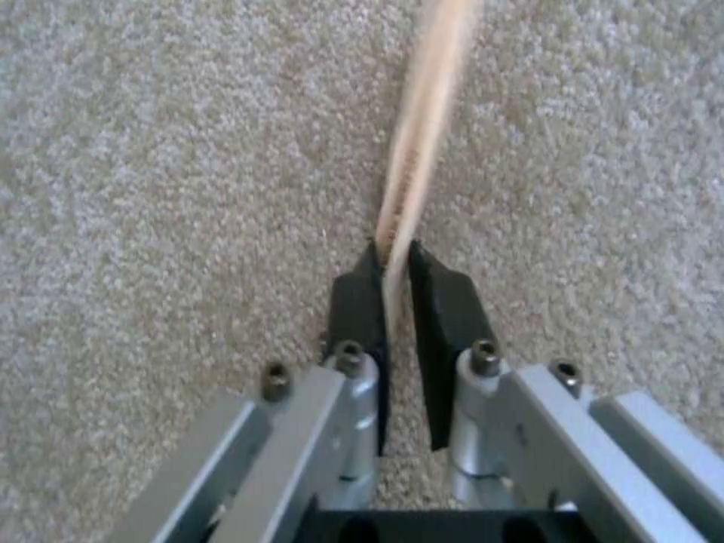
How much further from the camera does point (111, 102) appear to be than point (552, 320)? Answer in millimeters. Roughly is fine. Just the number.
39
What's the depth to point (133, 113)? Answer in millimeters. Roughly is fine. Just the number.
154
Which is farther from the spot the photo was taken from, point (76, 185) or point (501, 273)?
point (76, 185)
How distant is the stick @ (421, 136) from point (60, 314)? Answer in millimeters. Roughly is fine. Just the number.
148
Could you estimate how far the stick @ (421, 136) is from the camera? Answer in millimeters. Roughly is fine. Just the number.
131
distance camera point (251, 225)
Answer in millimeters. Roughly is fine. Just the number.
139
